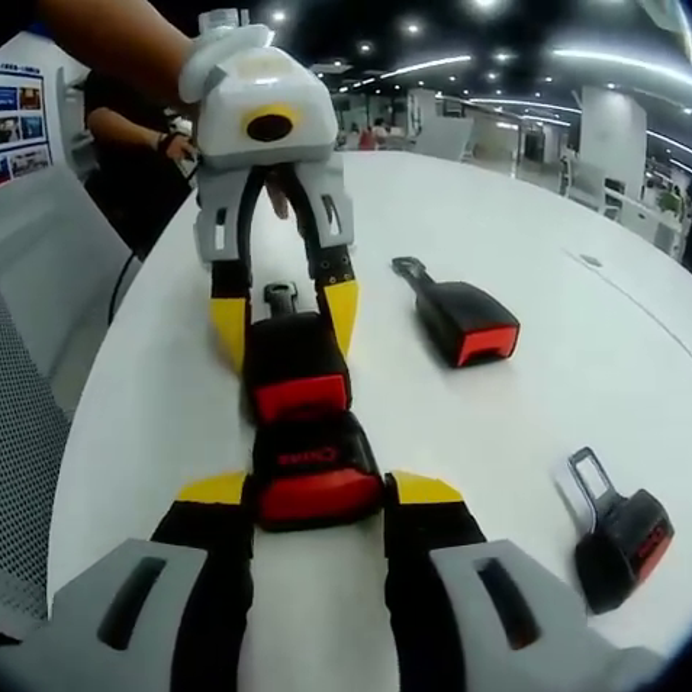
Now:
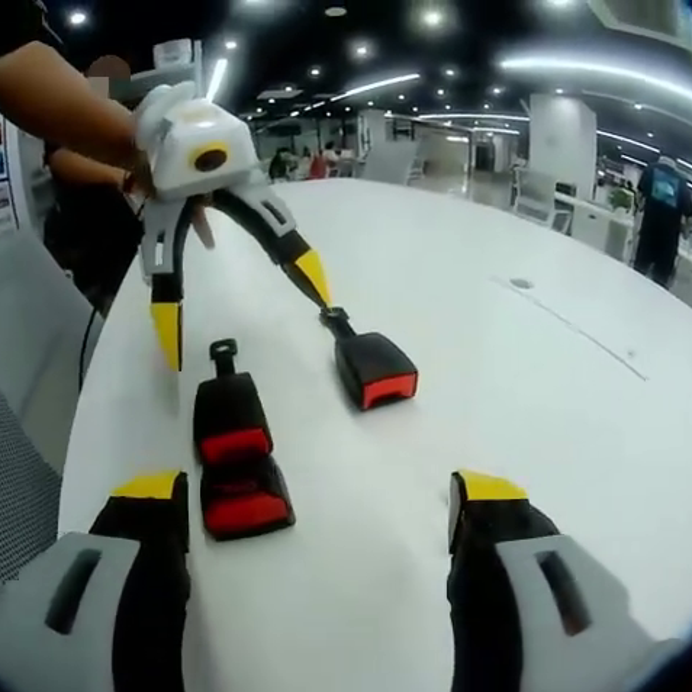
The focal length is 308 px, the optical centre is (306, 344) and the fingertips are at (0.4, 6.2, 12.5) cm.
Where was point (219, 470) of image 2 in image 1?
[282, 432]
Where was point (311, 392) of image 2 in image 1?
[391, 343]
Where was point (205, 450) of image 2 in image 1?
[259, 401]
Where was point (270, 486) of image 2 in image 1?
[355, 456]
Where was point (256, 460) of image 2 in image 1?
[333, 419]
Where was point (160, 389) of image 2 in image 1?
[204, 336]
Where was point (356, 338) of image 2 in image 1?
[440, 286]
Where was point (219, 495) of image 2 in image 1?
[285, 470]
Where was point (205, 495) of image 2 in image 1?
[262, 466]
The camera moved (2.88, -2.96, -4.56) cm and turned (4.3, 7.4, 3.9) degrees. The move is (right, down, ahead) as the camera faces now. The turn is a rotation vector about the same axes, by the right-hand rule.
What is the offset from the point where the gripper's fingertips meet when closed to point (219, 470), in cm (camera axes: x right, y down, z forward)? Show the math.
Same point in image 1: (282, 432)
Lens distortion: too large to triangulate
Depth by eye: about 17.6 cm
Right of the camera: about -5.4 cm
Down from the camera: about 7.9 cm
Offset = (right, down, depth) - fingertips = (-5.4, 7.9, 17.6) - (0.4, 6.2, 12.5) = (-5.8, 1.7, 5.1) cm
Is that point where the fingertips would close? no
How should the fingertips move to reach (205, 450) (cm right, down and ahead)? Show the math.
Same point in image 1: (259, 401)
Lens distortion: too large to triangulate
Depth by eye: about 18.2 cm
Right of the camera: about -6.5 cm
Down from the camera: about 6.8 cm
Offset = (right, down, depth) - fingertips = (-6.5, 6.8, 18.2) - (0.4, 6.2, 12.5) = (-6.9, 0.6, 5.7) cm
Is that point where the fingertips would close? no
